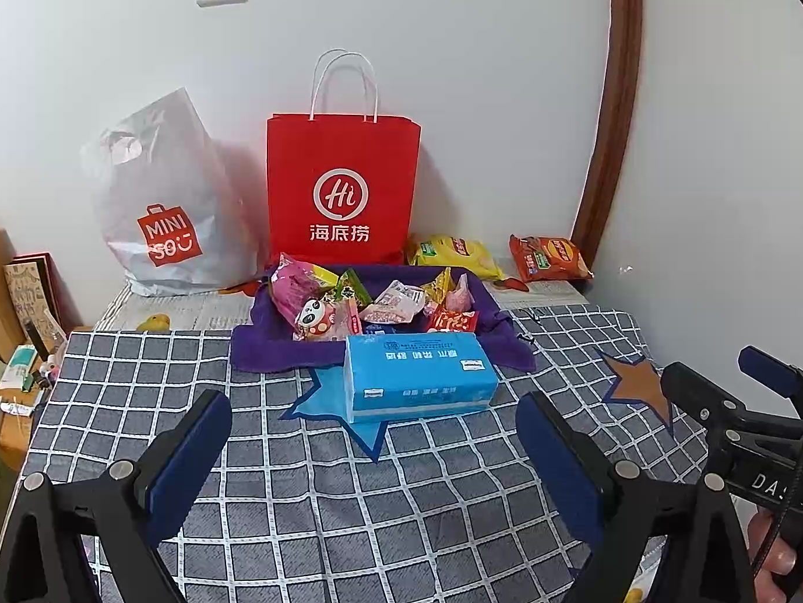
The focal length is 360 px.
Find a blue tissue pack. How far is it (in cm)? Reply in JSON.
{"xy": [418, 377], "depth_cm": 34.9}
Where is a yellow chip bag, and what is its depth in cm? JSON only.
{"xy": [456, 254], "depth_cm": 64.8}
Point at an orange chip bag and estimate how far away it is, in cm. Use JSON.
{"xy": [549, 257], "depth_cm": 69.1}
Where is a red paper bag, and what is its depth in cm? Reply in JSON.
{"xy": [342, 192], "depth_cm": 53.2}
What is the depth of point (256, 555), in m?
0.219
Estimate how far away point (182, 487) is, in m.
0.070
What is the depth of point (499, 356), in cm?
44.8
